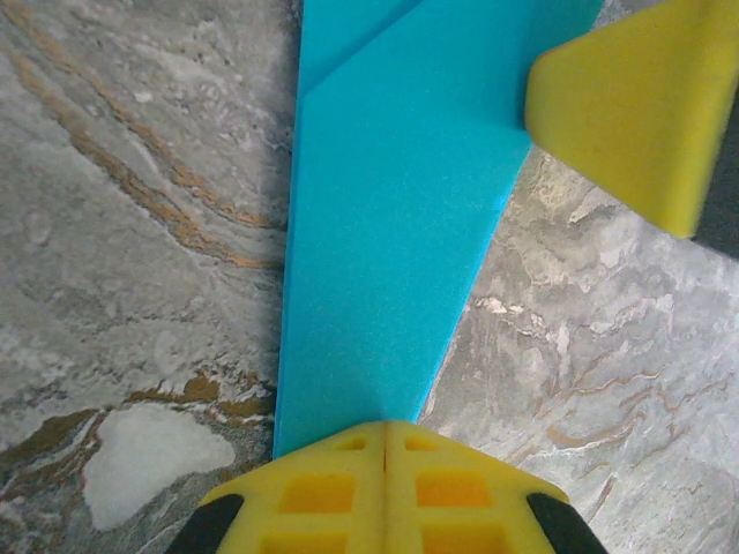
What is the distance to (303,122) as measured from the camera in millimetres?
72

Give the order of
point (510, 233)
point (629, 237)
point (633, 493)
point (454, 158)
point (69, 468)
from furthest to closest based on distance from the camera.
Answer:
point (633, 493)
point (629, 237)
point (510, 233)
point (454, 158)
point (69, 468)

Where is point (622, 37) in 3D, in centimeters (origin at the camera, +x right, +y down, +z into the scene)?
(3.7, -3.6, 6.6)

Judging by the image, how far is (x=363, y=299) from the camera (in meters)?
0.08

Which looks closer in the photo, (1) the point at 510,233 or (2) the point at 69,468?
(2) the point at 69,468

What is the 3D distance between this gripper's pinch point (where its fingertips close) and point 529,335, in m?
0.05

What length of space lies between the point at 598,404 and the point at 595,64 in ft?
0.36

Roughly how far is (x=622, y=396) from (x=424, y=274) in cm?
10.7

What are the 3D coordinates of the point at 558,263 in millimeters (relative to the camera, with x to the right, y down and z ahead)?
(49, -4, 120)

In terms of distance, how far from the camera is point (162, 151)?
64 millimetres

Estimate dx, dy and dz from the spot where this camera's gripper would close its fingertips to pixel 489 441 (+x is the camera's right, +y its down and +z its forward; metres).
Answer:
(0.028, 0.007, 0.023)

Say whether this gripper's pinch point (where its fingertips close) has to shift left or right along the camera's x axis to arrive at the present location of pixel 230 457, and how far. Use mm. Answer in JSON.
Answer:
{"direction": "left", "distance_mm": 26}

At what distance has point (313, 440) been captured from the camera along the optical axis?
0.08 metres

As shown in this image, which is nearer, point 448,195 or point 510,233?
point 448,195

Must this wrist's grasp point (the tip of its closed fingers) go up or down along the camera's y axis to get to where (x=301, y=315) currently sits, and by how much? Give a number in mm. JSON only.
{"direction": "up", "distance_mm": 29}

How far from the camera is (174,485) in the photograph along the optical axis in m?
0.07

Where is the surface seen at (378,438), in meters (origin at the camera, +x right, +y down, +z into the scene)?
(0.001, 0.029, 0.081)

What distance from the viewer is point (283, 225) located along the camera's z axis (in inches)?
2.98

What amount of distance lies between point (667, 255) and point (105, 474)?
0.17m

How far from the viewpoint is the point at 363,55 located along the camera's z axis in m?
0.07

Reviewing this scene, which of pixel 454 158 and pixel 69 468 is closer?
pixel 69 468

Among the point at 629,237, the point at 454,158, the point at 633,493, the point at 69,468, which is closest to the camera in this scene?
the point at 69,468

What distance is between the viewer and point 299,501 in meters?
0.07

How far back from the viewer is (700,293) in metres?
0.17

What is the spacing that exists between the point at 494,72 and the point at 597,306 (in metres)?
0.08

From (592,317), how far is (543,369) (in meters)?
0.03

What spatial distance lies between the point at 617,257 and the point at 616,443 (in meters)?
0.07
